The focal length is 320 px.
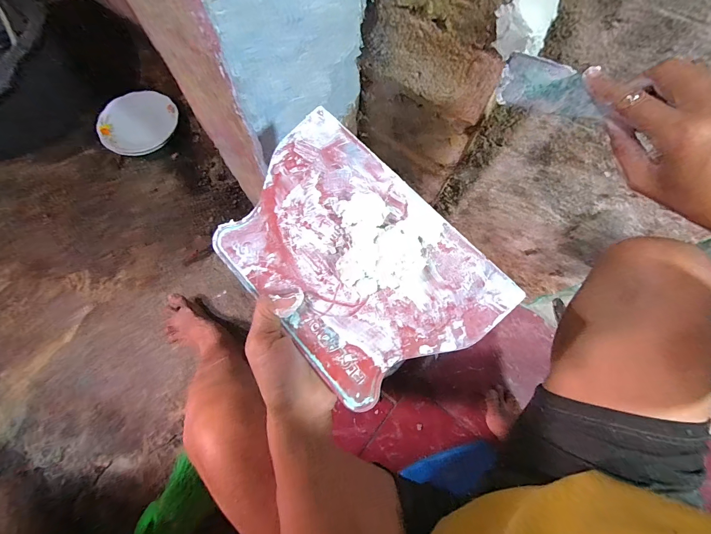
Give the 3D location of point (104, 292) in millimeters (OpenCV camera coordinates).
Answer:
(-561, 57, 723)

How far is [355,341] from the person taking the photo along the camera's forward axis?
0.231m

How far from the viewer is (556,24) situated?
0.300 meters

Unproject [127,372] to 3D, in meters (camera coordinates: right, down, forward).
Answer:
(-0.441, 0.203, 0.625)

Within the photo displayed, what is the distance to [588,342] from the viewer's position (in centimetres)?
38.3

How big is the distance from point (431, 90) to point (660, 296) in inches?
13.12

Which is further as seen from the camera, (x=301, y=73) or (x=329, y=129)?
(x=301, y=73)

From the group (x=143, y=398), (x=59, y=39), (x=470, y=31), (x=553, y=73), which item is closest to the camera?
(x=553, y=73)

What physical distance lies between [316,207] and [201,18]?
0.553 ft

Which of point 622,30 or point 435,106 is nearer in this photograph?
point 622,30

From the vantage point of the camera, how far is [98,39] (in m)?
0.906

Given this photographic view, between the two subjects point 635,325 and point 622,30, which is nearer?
point 622,30

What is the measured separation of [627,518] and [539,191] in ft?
1.225

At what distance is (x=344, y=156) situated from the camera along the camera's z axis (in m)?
0.253

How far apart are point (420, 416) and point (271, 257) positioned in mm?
541

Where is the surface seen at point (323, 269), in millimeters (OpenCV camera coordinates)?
(-24, 2, 243)

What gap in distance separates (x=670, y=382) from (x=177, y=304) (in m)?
0.791

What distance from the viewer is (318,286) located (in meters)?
0.241

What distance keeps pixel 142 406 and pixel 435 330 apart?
65.3 centimetres

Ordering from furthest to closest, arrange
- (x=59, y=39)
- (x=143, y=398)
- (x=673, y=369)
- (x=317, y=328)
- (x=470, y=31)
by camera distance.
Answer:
(x=59, y=39) → (x=143, y=398) → (x=673, y=369) → (x=470, y=31) → (x=317, y=328)

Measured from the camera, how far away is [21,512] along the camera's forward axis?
21.87 inches

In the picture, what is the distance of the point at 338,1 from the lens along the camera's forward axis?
0.314 meters

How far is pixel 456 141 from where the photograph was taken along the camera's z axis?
425 millimetres
